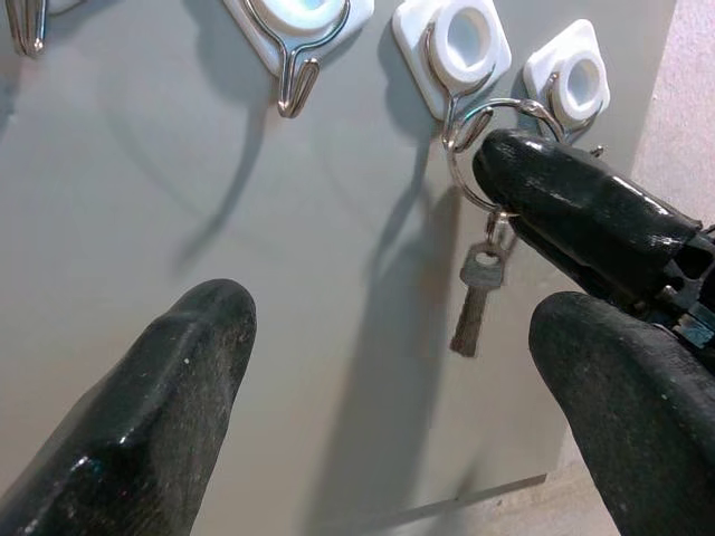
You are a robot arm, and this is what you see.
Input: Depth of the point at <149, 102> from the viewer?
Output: approx. 0.118 meters
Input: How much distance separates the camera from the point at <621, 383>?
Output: approx. 0.071 meters
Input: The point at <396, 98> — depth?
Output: approx. 0.154 meters
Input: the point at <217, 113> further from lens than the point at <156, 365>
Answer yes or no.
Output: yes
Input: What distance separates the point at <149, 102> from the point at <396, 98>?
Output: approx. 0.078 meters
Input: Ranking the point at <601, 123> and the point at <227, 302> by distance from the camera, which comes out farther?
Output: the point at <601, 123>
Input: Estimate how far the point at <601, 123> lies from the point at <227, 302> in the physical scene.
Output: approx. 0.194 meters
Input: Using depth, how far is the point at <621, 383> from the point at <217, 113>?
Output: approx. 0.116 meters
